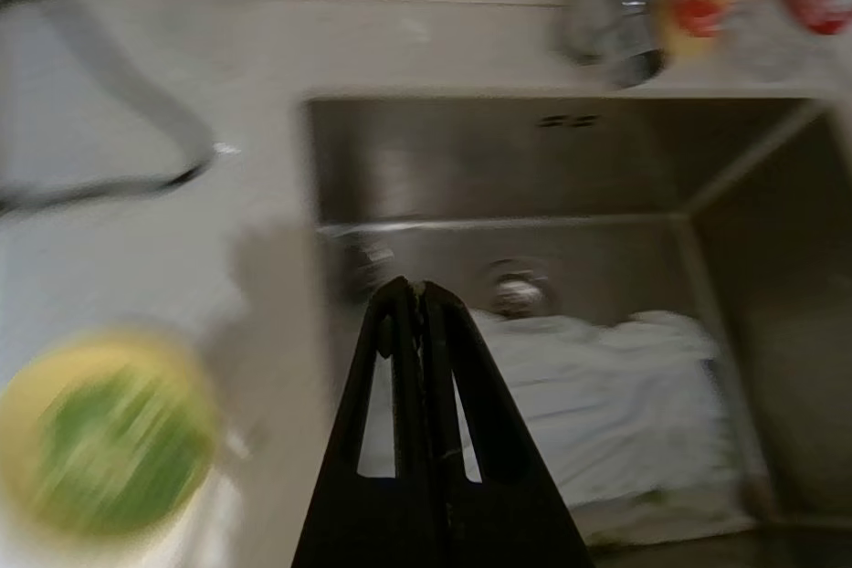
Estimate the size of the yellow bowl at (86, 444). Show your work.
Physical span ≈ 12.0 cm
Edges: (1, 481), (210, 392)
Span in the image = √((210 - 1)² + (481 - 392)²) = 227 px
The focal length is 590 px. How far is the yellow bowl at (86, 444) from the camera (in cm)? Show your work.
Depth = focal length · physical span / span in the image = 590 · 12.0 / 227 = 31.2 cm
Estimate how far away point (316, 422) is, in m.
0.361
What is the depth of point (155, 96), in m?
0.431
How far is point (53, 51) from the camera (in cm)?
44.0
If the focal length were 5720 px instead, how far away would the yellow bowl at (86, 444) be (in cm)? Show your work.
Depth = focal length · physical span / span in the image = 5720 · 12.0 / 227 = 302.4 cm
